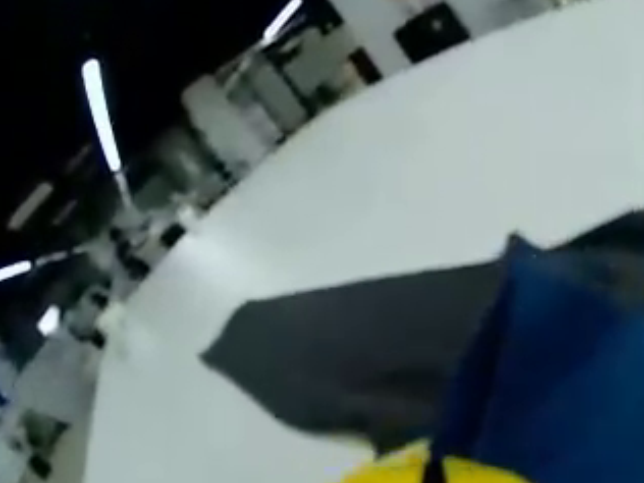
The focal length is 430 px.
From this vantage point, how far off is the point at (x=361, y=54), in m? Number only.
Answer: 3.220
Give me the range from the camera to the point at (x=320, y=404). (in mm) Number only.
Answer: 234
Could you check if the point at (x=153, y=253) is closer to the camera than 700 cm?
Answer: yes
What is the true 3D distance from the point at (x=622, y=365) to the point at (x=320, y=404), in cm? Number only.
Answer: 16.5
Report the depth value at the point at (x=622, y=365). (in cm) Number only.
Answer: 11.7
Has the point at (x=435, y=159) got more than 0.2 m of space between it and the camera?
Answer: yes
